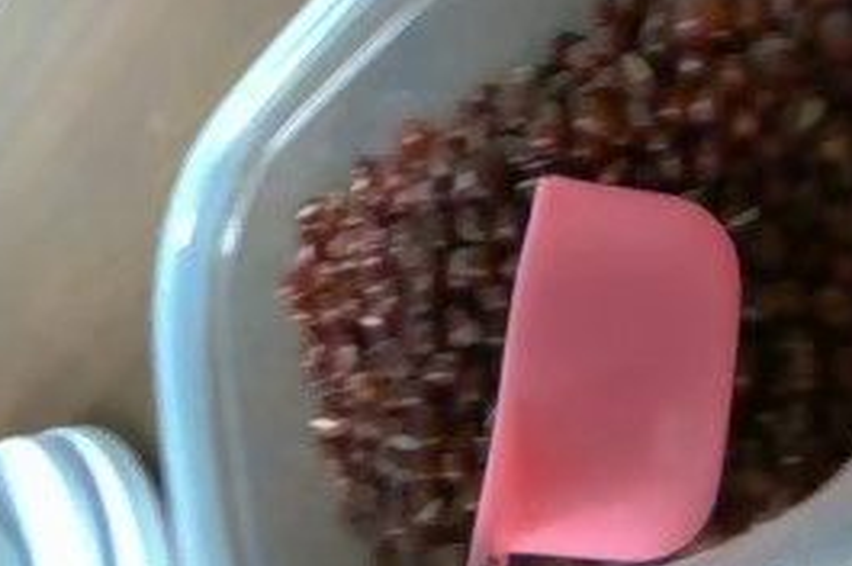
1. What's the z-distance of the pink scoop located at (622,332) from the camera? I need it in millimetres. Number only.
110
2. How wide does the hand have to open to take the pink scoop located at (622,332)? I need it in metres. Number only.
0.025
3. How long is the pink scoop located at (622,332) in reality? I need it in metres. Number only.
0.039
